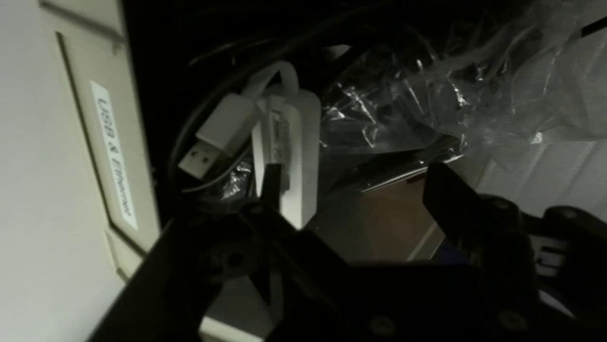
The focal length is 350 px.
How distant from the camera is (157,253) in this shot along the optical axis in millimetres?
97

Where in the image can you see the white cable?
[294, 143]

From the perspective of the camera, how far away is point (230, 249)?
104 mm

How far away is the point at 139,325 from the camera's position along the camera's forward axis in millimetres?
74

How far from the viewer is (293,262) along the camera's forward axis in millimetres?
84

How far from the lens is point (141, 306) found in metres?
0.079

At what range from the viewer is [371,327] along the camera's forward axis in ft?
0.216

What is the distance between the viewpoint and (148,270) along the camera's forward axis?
91 millimetres

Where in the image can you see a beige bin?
(95, 61)

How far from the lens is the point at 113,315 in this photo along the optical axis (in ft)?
0.251
